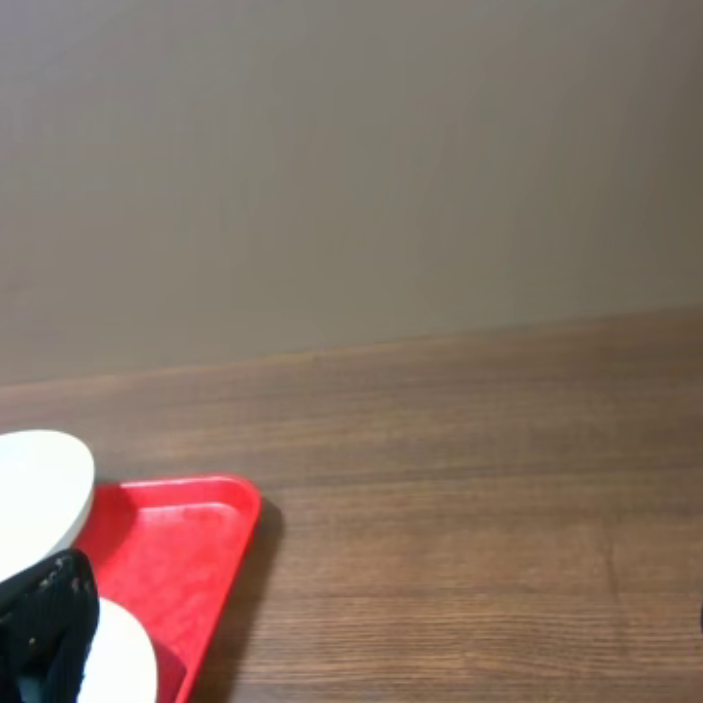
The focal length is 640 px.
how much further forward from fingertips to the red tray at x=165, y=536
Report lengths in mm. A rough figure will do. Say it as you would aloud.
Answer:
Two hundred forty-nine millimetres
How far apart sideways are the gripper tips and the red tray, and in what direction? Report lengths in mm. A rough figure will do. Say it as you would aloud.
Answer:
Left by one hundred fifty-four millimetres
